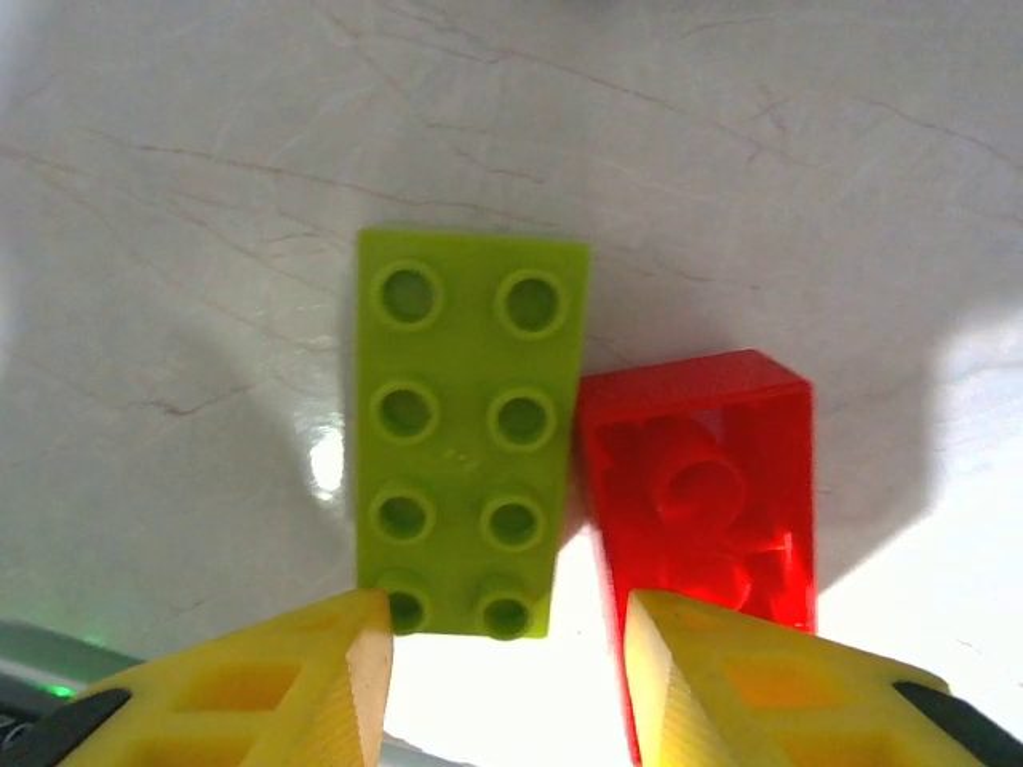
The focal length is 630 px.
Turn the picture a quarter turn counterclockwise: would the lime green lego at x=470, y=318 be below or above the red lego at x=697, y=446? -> below
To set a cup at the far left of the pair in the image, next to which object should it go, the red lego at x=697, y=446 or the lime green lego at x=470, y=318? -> the lime green lego
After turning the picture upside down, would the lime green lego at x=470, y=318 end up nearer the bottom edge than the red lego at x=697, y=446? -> yes
